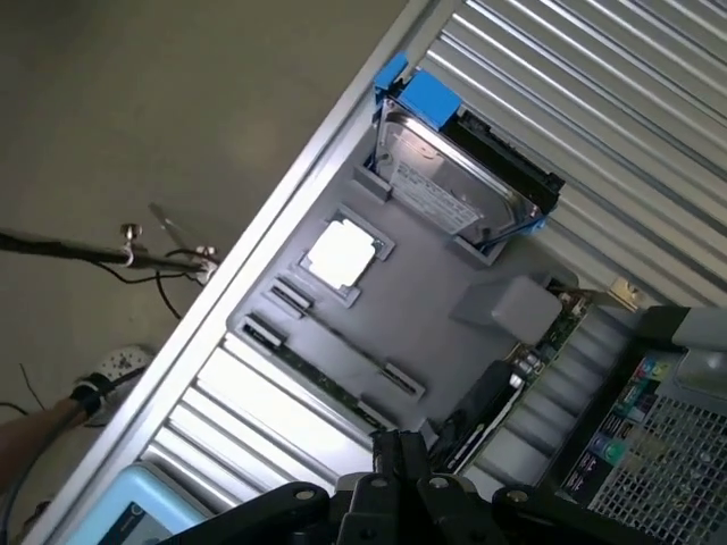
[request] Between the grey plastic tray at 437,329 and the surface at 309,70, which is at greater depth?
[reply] Of the pair the grey plastic tray at 437,329 and the surface at 309,70, the one farther out is the surface at 309,70.
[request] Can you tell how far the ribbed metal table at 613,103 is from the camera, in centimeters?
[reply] From the viewpoint of this photo, the ribbed metal table at 613,103 is 38.6 cm away.
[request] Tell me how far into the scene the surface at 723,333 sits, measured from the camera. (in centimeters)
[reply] The surface at 723,333 has a depth from the camera of 28.2 cm.
